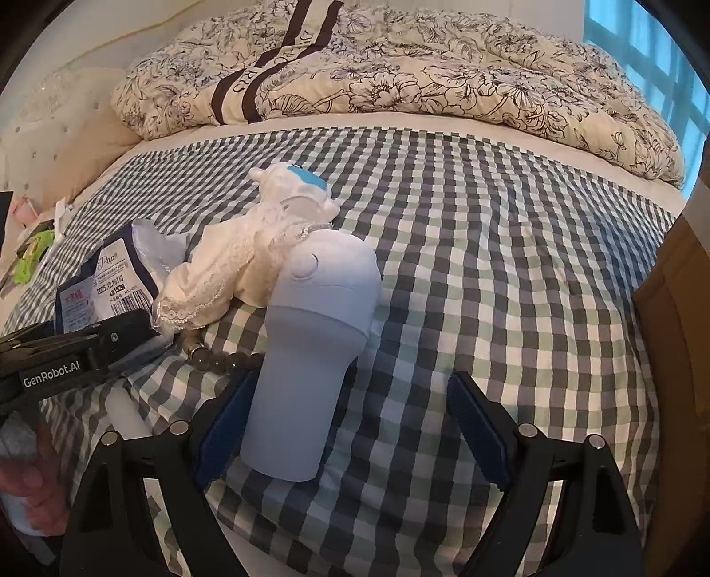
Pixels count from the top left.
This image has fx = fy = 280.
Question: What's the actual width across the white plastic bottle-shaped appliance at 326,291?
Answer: The white plastic bottle-shaped appliance at 326,291 has a width of 31 mm.

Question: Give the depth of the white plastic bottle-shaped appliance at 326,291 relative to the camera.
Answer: Measured from the camera, the white plastic bottle-shaped appliance at 326,291 is 96 mm away.

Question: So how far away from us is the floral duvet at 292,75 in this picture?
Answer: In this image, the depth of the floral duvet is roughly 370 mm.

